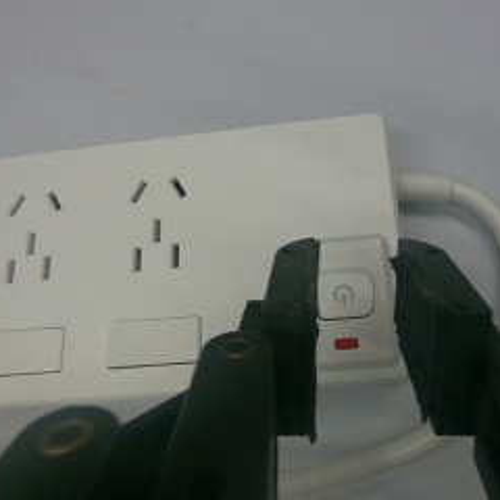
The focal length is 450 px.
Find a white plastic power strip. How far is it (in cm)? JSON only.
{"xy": [73, 261], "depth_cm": 14.4}
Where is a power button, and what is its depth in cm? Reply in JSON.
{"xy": [344, 286], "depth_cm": 13.0}
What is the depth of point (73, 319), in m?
0.138
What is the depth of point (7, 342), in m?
0.139
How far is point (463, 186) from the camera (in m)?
0.149
